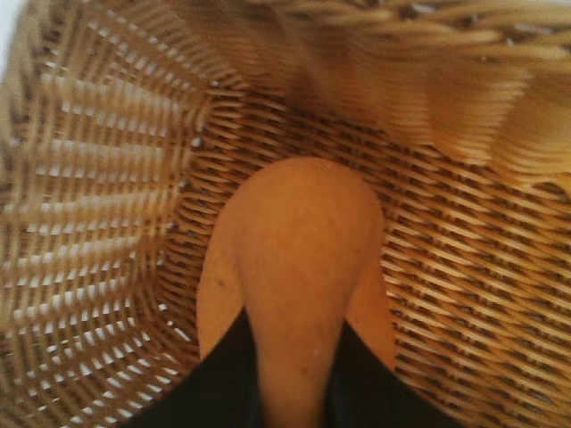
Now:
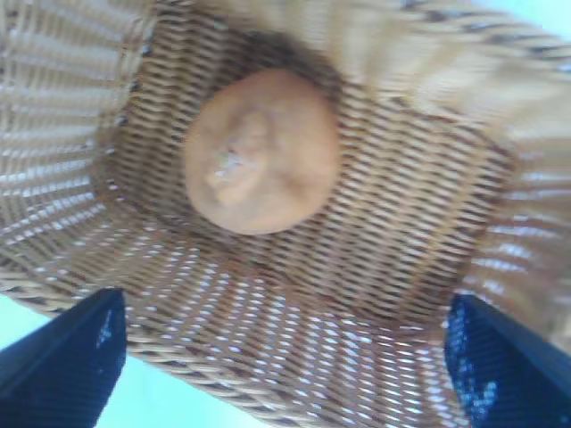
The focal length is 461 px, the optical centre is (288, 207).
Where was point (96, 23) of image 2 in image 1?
[135, 117]
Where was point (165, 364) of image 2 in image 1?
out of view
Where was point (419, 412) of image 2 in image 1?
out of view
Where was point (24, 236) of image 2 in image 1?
[40, 388]
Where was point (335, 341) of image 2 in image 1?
out of view
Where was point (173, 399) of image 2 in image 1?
out of view
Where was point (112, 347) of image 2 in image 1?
on the gripper
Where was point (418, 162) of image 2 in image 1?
out of view
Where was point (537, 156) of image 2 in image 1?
out of view
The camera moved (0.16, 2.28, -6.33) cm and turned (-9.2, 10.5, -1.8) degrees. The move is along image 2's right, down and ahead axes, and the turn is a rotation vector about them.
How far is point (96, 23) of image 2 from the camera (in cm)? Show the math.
Same point in image 1: (135, 117)
Lens distortion: small
With the camera's turn undone = (135, 117) rotated by (9.2, -10.5, 1.8) degrees = (28, 18)
Disparity in x = 28 - 96 = -68 px
Pixels from centre = 28 - 288 = -260 px
Depth = (focal length * move right - pixels from centre * move ahead) / disparity = (461 * 0.16 - (-260) * (-6.33)) / (-68) = (73.76 - 1645.8) / (-68) = -1572.04 / (-68) = 23.1 cm
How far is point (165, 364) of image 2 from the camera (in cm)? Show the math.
Same point in image 1: out of view, so can't triangulate
Depth by eye: about 21.1 cm
